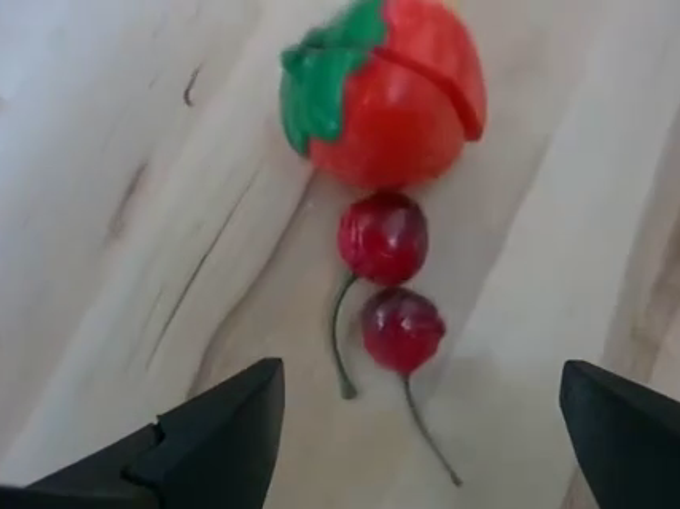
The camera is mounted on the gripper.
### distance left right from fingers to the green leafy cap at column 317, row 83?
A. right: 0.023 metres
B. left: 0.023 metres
B. left: 0.023 metres

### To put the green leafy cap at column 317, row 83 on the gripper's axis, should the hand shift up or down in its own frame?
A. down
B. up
B. up

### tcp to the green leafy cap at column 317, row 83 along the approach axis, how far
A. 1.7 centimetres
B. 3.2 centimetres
A. 1.7 centimetres

